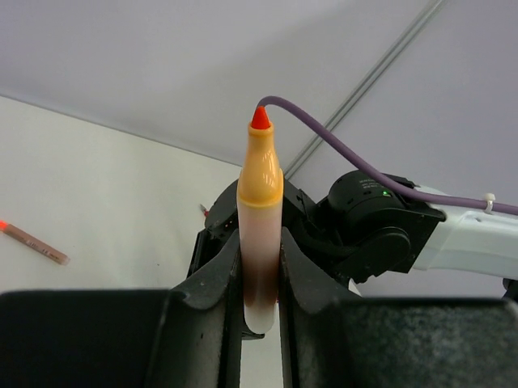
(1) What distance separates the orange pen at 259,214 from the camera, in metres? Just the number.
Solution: 0.099
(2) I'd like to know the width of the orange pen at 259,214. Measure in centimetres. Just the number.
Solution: 1.4
